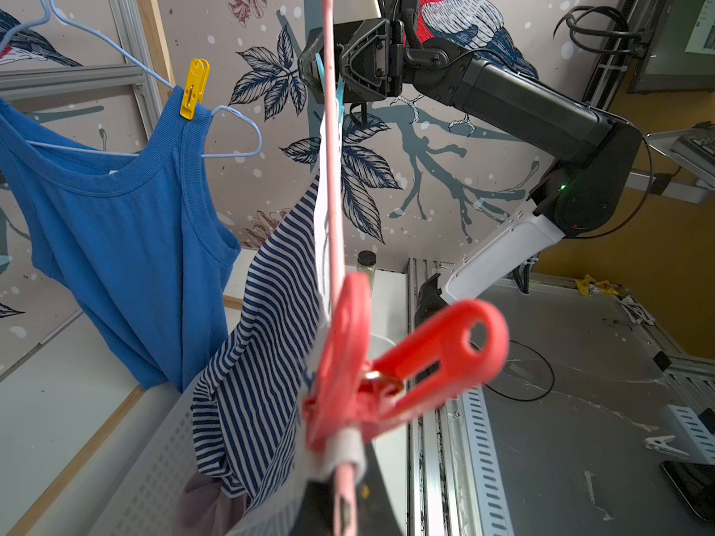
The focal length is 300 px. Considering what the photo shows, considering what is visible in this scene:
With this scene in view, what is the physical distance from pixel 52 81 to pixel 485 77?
72.2 cm

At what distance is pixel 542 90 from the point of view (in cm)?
36.6

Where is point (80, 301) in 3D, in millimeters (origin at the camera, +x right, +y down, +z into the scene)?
(-394, 45, 402)

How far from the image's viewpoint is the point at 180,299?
1.329ft

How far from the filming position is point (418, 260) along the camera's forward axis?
35.47 inches

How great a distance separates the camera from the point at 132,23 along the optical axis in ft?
2.098

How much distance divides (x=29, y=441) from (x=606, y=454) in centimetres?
88.8

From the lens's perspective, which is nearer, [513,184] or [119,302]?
[119,302]

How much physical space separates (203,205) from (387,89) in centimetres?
24.5

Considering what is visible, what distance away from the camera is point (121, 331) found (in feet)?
1.406

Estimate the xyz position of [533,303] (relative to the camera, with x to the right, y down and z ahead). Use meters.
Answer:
(0.437, 0.083, 0.787)

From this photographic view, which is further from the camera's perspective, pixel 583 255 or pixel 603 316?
pixel 583 255

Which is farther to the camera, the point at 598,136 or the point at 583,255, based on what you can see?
the point at 583,255

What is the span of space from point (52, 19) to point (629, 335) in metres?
1.337

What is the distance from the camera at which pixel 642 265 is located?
828 mm

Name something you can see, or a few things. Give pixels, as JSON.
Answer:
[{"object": "pink wire", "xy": [334, 186]}, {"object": "red clothespin", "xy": [413, 371]}]

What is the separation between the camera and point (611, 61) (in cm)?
58.5

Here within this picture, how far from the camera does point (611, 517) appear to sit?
438 mm
